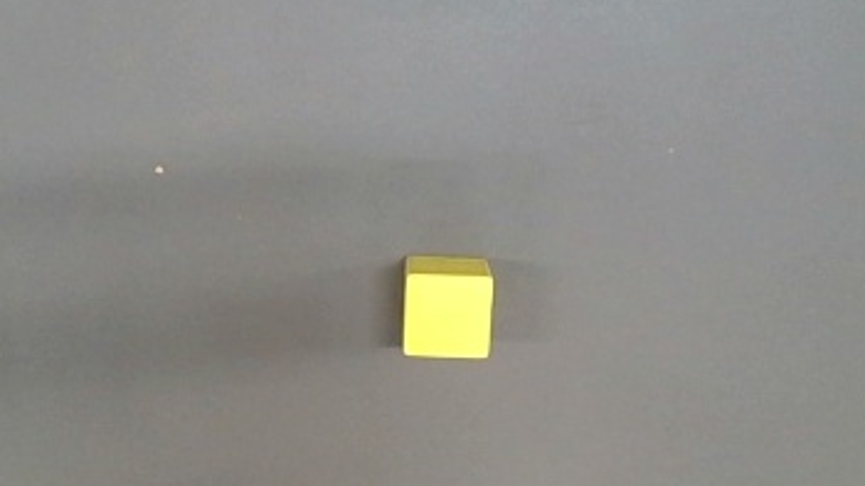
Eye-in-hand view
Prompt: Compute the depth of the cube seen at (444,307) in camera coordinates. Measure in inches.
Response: 21.3 in

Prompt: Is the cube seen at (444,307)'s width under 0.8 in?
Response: no

